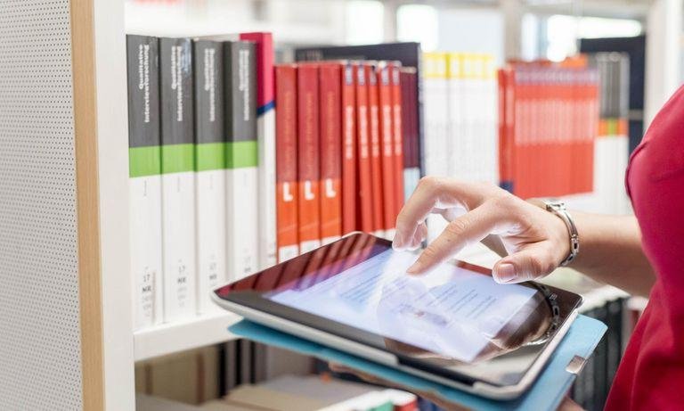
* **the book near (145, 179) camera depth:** 110.2cm.
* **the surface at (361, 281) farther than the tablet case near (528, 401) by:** 12.5cm.
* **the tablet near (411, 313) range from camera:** 89.4cm.
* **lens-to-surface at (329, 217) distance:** 131.5cm.
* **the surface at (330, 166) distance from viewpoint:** 130.9cm.
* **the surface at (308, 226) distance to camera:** 128.5cm.
